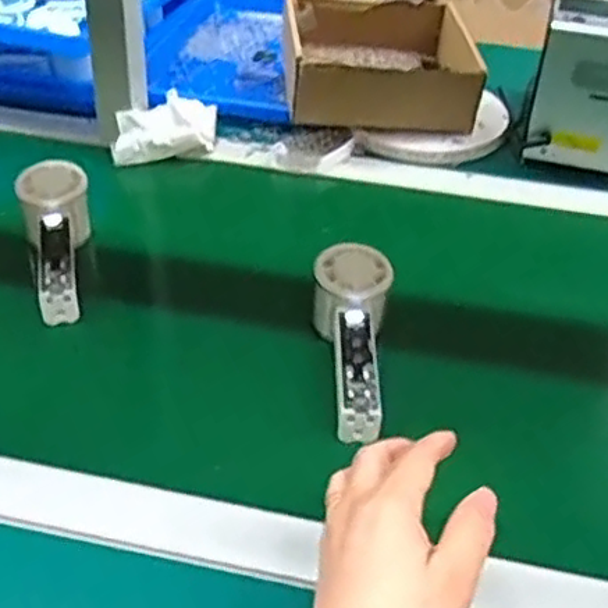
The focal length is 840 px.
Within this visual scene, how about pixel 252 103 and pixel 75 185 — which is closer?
pixel 75 185

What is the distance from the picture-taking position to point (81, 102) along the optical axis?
0.903 meters

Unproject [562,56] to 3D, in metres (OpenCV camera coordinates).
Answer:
(0.244, -0.233, 0.776)

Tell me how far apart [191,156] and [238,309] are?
0.229 meters

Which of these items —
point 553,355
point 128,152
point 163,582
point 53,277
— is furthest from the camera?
point 128,152

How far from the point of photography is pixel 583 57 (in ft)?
2.518

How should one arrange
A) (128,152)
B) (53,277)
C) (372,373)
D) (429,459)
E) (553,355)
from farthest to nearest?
1. (128,152)
2. (553,355)
3. (53,277)
4. (372,373)
5. (429,459)

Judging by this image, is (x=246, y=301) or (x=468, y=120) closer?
(x=246, y=301)

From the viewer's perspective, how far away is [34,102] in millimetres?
920

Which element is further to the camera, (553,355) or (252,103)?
(252,103)

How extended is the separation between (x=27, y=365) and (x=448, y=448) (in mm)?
376

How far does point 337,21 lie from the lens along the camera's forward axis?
0.956m

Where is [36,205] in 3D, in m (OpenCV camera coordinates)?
(-0.220, -0.081, 0.687)

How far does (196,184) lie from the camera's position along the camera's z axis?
864 millimetres

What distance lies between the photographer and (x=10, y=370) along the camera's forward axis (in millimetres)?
665

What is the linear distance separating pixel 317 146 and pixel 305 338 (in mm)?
279

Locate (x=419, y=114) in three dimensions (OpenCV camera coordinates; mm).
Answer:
(118, -192, 842)

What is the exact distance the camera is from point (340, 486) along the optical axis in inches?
17.03

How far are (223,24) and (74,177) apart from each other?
49.6 centimetres

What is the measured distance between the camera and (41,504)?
19.97 inches

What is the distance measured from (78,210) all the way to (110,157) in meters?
0.163

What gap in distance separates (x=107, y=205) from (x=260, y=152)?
6.89 inches

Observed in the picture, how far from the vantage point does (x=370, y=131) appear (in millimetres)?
860
